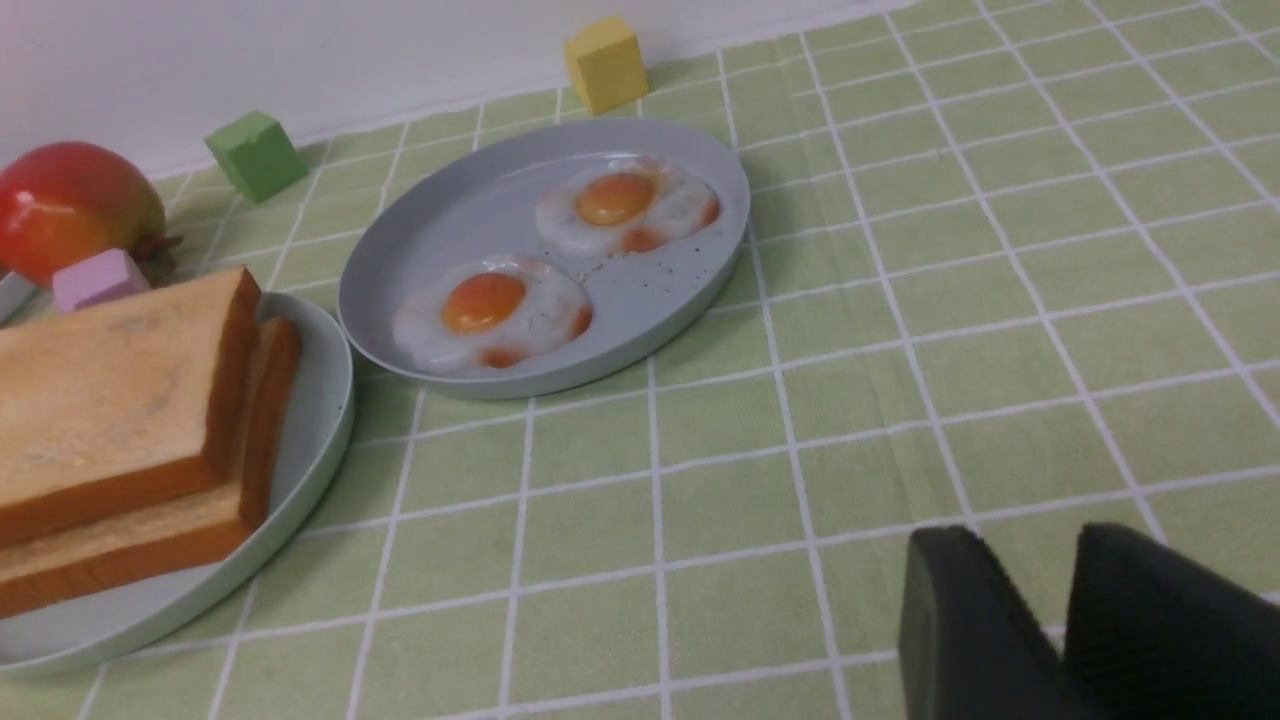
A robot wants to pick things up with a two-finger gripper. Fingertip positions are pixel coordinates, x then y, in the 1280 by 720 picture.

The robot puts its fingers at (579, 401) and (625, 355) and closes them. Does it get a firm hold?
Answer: No

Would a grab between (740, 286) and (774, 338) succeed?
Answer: No

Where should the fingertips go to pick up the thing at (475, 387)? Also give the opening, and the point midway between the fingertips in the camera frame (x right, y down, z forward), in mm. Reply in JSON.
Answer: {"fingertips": [[609, 333], [655, 400]], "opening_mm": 46, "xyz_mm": [-11, -4, 347]}

